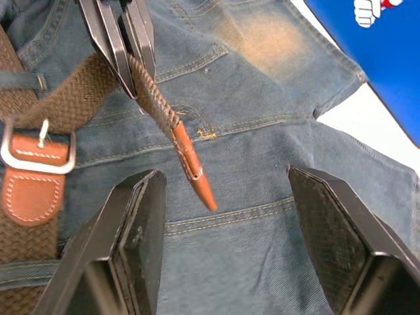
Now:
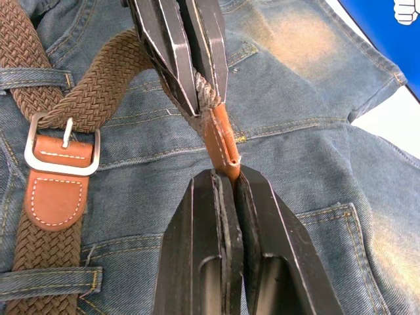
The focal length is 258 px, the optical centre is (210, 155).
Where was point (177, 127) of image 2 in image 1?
[150, 126]
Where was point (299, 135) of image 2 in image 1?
[266, 131]
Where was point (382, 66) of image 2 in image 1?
[346, 65]
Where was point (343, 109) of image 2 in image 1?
[308, 105]
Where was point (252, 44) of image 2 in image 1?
[222, 46]
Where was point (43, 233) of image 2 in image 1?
[20, 229]
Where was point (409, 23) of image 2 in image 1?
[368, 26]
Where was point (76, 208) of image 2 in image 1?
[52, 204]
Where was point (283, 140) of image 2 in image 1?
[252, 135]
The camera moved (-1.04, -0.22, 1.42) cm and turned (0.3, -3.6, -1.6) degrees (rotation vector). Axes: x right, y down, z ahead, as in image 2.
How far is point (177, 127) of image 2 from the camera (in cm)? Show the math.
Match in image 1: (150, 126)
Lens distortion: small
Corrected for the turn = (150, 126) rotated by (-0.3, 3.6, 1.6) degrees = (168, 126)
Parallax in x = 168 - 177 = -9 px, too small to triangulate
Estimated depth ~ 21.3 cm
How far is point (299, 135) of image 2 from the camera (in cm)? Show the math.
Match in image 1: (266, 131)
Lens distortion: small
Corrected for the turn = (266, 131) rotated by (-0.3, 3.6, 1.6) degrees = (284, 134)
Parallax in x = 284 - 299 = -15 px
Pixels from centre = 284 - 210 = 74 px
Depth = (focal length * move right - pixels from centre * move ahead) / parallax = (258 * (-1.04) - 74 * 1.42) / (-15) = (-268.32 - 105.08) / (-15) = -373.4 / (-15) = 24.9 cm
